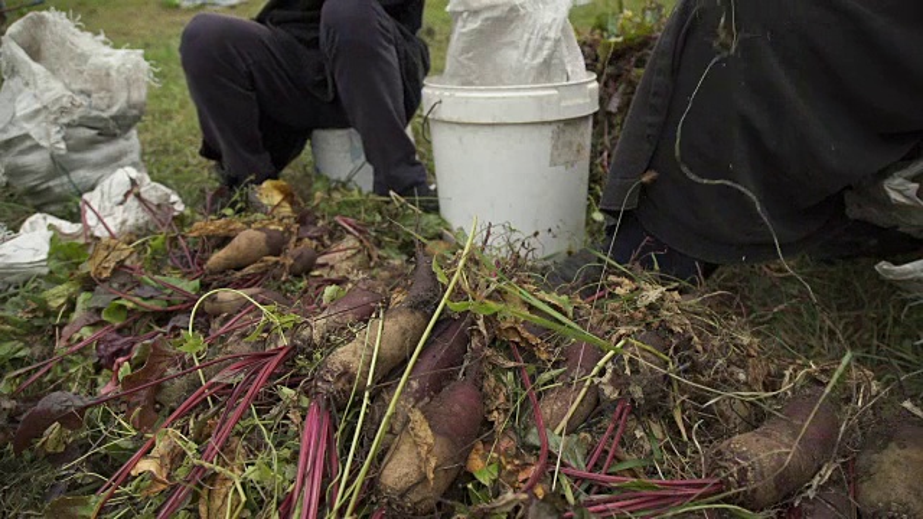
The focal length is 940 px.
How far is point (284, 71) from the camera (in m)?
1.93
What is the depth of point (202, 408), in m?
1.26
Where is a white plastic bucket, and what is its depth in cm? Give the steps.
Position in the image: (515, 159)
Opposite edges: (437, 77), (583, 244)
Apparent span = √((583 − 437)² + (244 − 77)²) = 222 px
Physical span ≈ 40.5 cm
Depth = focal length × physical span / apparent span = 940 × 40.5 / 222 = 171.5 cm
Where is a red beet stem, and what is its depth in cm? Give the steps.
Position in the image: (639, 480)
Opposite edges: (561, 472), (720, 485)
Apparent span = √((720 − 561)² + (485 − 472)²) = 160 px
Physical span ≈ 19.1 cm
Depth = focal length × physical span / apparent span = 940 × 19.1 / 160 = 112.2 cm
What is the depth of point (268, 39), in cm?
190.8
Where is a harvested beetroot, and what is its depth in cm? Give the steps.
Position in the image: (388, 340)
Opposite edges: (328, 395), (437, 280)
Apparent span = √((437 − 328)² + (395 − 280)²) = 158 px
Physical span ≈ 20.8 cm
Depth = focal length × physical span / apparent span = 940 × 20.8 / 158 = 123.7 cm
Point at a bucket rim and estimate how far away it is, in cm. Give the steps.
Position in the image: (508, 87)
Opposite edges: (424, 85), (594, 81)
Apparent span = √((594 − 424)² + (85 − 81)²) = 170 px
Physical span ≈ 31.4 cm
Depth = focal length × physical span / apparent span = 940 × 31.4 / 170 = 173.6 cm
